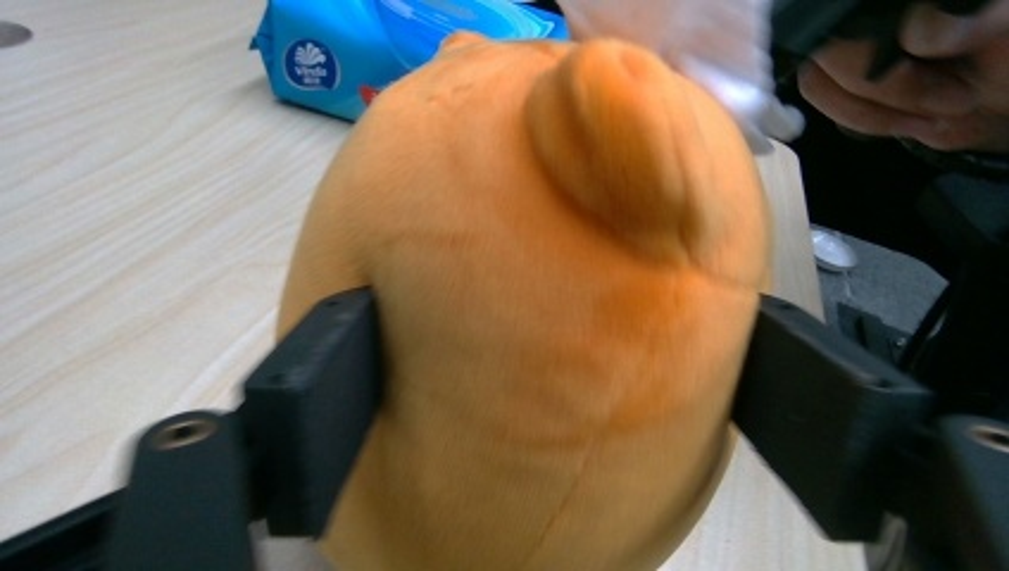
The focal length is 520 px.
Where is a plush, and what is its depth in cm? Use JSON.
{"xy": [536, 208], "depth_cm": 7.6}
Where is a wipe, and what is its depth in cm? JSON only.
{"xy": [705, 34], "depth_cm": 9.3}
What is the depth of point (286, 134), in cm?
29.6
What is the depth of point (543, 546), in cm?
7.8
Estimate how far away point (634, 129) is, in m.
0.07
